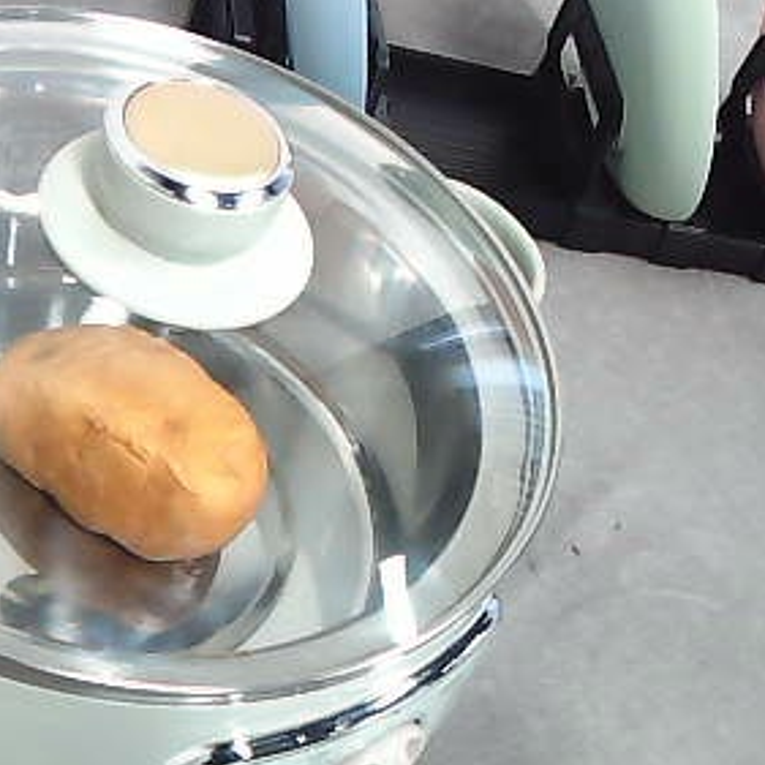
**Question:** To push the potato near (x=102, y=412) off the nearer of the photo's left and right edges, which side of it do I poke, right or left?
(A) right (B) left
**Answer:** A

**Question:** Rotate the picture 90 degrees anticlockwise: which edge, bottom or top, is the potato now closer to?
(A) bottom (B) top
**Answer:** A

